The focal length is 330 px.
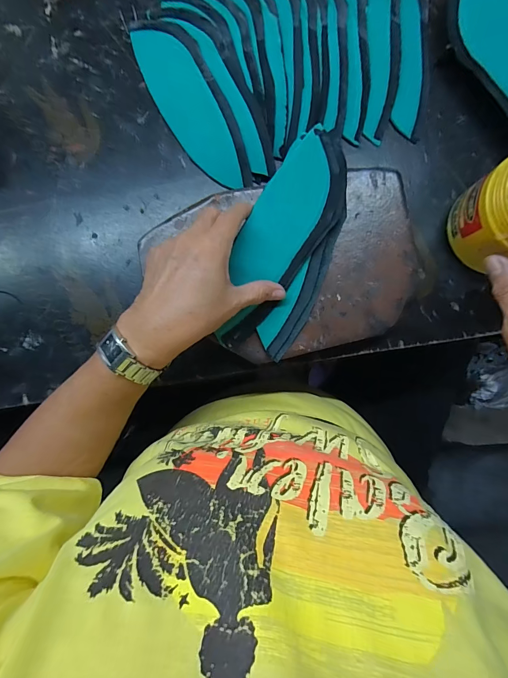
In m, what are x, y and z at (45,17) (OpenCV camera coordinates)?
(-0.227, -0.349, 0.361)

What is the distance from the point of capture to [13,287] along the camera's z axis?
13.85 inches

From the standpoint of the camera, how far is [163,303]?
25.0 centimetres

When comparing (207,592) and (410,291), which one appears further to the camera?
(410,291)

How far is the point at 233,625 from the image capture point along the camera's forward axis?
149 millimetres

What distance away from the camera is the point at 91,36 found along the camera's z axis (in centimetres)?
36.1

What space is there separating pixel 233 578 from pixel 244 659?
0.03m

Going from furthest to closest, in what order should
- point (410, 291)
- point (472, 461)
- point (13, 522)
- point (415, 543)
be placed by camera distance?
point (472, 461)
point (410, 291)
point (13, 522)
point (415, 543)

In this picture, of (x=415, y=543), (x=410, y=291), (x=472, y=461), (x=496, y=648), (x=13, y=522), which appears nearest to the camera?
(x=496, y=648)

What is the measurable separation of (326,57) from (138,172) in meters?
0.23

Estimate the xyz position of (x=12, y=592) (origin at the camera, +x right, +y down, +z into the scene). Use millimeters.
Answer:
(-126, 132, 173)

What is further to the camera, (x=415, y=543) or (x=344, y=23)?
(x=344, y=23)

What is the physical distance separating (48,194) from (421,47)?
0.43 m

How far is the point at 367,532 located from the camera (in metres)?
0.20

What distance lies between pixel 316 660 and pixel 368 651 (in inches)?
1.01

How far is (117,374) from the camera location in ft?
0.83

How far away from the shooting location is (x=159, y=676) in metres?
0.13

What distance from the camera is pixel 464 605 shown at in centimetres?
16.5

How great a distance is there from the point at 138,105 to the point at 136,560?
41.6cm

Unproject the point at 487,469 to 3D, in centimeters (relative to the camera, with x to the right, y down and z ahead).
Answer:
(38.3, 21.4, 54.4)

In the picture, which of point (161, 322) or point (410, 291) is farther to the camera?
point (410, 291)

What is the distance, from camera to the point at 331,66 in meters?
0.35

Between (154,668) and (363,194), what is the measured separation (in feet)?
1.24
